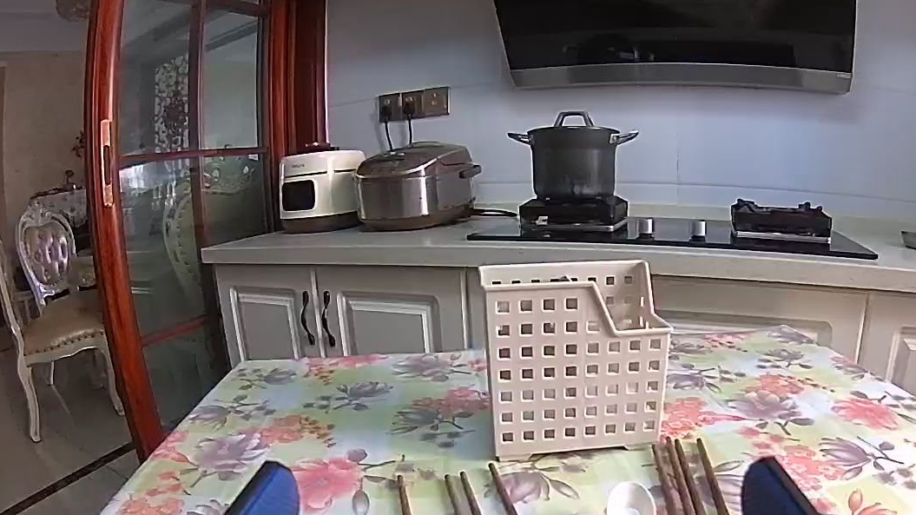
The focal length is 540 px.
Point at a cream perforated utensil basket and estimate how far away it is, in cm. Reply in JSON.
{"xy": [578, 337], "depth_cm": 40.4}
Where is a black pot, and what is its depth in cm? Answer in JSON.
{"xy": [574, 161], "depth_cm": 111.1}
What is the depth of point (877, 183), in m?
1.195
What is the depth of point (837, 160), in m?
1.219
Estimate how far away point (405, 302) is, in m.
1.092
